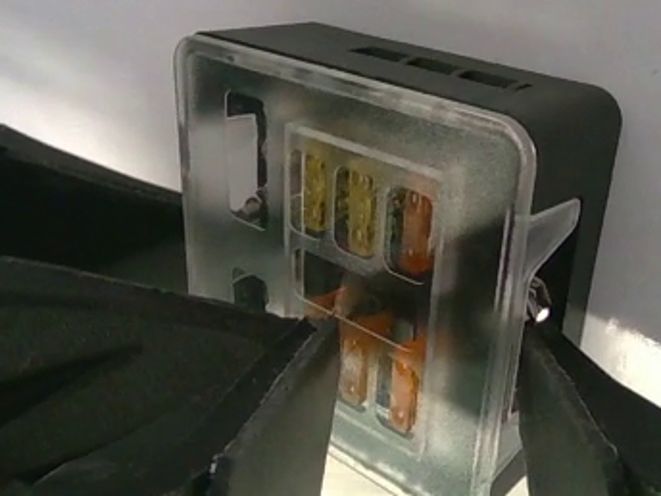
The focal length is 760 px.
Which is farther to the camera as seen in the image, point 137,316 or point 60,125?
point 60,125

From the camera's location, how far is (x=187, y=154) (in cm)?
17.3

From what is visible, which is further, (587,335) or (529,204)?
(587,335)

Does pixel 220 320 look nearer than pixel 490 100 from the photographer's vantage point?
No

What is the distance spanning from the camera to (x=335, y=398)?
0.15 meters

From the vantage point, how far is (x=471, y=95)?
0.12 m

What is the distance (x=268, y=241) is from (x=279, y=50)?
40mm

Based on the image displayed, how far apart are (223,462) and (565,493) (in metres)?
0.04

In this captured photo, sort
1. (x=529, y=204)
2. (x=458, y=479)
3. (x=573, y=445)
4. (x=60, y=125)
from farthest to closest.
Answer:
(x=60, y=125)
(x=458, y=479)
(x=529, y=204)
(x=573, y=445)

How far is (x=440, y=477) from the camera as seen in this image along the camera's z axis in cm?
14.6

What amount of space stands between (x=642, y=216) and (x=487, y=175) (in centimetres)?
4.0

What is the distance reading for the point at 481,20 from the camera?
15.1 centimetres

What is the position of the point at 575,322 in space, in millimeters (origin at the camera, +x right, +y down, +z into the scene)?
(50, 15, 149)

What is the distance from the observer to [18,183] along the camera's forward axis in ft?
0.64

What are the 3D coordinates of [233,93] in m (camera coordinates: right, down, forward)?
(-0.019, -0.031, 0.156)

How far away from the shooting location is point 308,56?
5.68 inches

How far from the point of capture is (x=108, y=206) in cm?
19.8

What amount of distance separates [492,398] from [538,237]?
0.100ft

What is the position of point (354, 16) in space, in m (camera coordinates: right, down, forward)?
(0.006, -0.053, 0.175)

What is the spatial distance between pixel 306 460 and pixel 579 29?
3.57 inches

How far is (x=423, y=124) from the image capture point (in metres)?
0.12

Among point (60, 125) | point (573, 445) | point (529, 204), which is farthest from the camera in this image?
point (60, 125)

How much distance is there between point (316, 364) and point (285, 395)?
0.077ft
